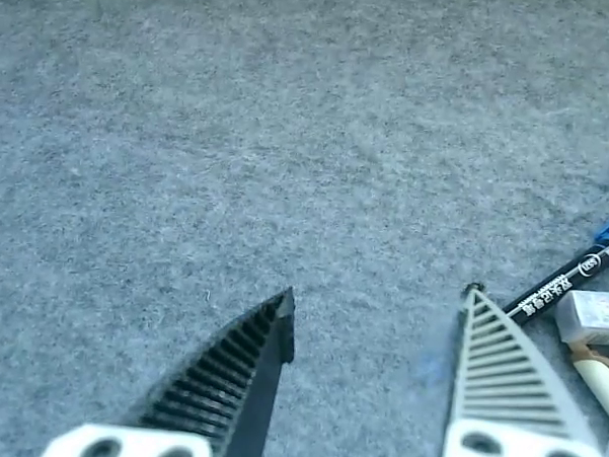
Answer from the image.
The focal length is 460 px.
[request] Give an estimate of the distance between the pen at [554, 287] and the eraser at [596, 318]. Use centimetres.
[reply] 1.9 cm
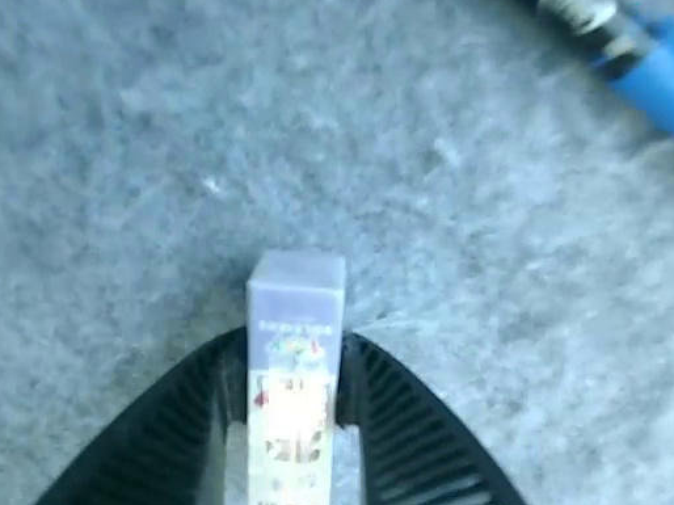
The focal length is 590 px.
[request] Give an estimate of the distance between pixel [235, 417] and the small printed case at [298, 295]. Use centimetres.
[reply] 2.8 cm
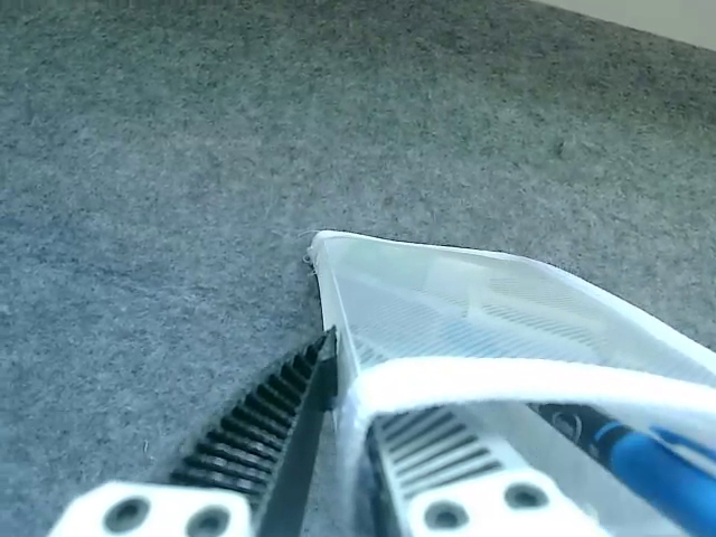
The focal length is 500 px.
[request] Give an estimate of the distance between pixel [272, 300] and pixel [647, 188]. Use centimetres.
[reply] 28.3 cm
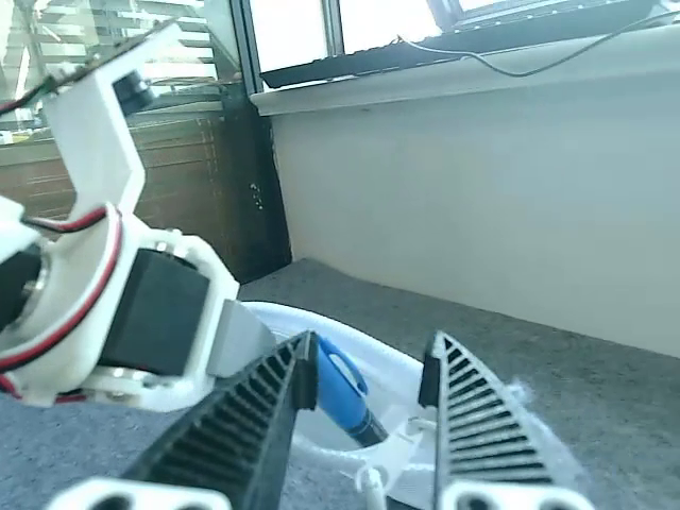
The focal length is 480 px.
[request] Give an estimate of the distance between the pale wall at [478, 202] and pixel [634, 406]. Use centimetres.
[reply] 24.1 cm
